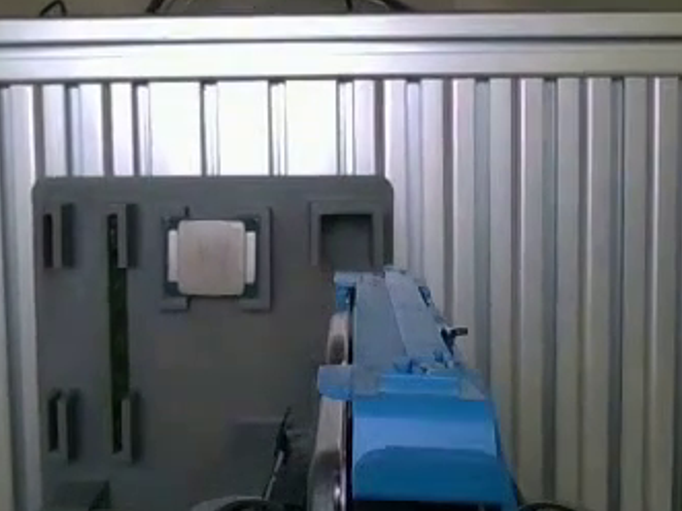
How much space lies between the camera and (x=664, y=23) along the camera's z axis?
0.466 m

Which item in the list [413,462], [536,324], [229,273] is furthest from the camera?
[536,324]

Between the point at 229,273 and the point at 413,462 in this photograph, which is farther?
the point at 229,273

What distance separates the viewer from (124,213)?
1.433ft

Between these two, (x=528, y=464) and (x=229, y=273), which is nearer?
(x=229, y=273)

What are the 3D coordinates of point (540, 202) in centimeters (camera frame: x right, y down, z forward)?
(11.7, -3.1, 47.6)

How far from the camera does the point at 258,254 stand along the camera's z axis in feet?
1.490

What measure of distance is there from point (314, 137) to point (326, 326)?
0.110 meters

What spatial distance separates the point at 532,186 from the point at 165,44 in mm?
229

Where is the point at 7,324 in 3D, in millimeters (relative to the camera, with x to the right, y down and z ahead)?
(-196, 40, 471)

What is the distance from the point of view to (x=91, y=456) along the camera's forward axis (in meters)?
0.474

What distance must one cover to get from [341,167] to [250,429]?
16.2 centimetres

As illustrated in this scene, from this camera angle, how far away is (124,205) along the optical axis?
0.437m

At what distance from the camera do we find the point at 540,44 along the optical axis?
47.0 centimetres

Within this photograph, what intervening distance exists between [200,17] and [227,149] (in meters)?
0.077

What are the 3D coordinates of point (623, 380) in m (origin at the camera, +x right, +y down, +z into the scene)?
(0.168, 0.074, 0.489)

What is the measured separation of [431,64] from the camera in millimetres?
464

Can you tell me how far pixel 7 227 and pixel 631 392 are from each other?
382 millimetres

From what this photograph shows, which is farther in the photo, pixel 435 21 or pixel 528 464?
pixel 528 464

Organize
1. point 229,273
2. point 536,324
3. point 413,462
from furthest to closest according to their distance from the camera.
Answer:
point 536,324, point 229,273, point 413,462

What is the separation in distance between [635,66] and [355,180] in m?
0.178

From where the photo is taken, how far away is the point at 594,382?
0.488m

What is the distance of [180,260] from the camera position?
17.72 inches
